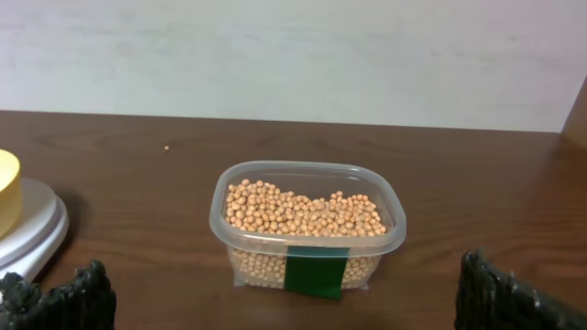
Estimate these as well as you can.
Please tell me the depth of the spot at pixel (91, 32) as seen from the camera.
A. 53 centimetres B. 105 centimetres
A. 53 centimetres
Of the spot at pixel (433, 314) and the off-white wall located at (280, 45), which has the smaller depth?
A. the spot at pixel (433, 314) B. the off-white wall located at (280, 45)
A. the spot at pixel (433, 314)
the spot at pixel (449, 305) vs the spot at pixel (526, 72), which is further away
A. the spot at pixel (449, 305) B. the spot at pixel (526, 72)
B. the spot at pixel (526, 72)
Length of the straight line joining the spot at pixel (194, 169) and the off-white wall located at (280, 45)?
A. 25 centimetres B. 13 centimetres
A. 25 centimetres
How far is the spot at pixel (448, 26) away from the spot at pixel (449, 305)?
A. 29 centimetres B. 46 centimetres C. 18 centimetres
B. 46 centimetres
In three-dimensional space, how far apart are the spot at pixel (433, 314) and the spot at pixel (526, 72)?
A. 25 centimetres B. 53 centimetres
B. 53 centimetres
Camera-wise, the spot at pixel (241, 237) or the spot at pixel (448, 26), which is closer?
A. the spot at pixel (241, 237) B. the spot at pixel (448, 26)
A. the spot at pixel (241, 237)
